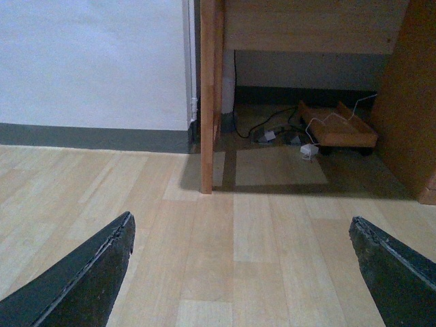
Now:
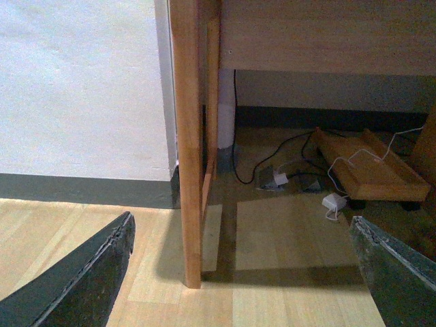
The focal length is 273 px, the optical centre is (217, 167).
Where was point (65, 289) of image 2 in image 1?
on the gripper
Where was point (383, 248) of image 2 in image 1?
on the gripper
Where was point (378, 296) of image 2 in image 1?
on the gripper
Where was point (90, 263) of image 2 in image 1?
on the gripper
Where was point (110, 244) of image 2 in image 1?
on the gripper
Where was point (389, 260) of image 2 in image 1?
on the gripper
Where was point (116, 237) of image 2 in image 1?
on the gripper
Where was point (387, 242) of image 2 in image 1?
on the gripper
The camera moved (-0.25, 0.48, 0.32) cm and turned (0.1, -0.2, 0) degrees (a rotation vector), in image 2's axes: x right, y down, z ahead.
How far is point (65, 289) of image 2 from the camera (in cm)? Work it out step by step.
In image 1: it moves with the camera, so can't triangulate
Estimated depth: about 6.4 cm
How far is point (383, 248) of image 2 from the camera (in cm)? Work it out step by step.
In image 1: it moves with the camera, so can't triangulate
Estimated depth: about 8.3 cm
